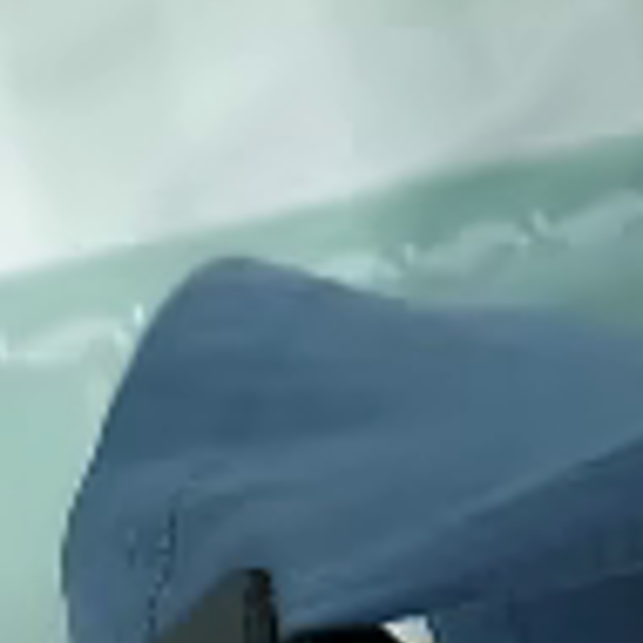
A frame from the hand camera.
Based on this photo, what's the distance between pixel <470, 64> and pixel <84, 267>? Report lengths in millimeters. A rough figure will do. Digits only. 109
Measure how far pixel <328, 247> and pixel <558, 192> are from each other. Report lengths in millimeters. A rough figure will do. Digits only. 60
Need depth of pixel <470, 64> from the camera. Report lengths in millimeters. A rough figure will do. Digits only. 412
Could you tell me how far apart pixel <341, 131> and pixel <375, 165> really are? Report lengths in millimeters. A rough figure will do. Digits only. 12
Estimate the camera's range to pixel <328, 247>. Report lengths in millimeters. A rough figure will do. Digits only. 411
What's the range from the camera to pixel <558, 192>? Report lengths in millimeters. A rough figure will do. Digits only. 416
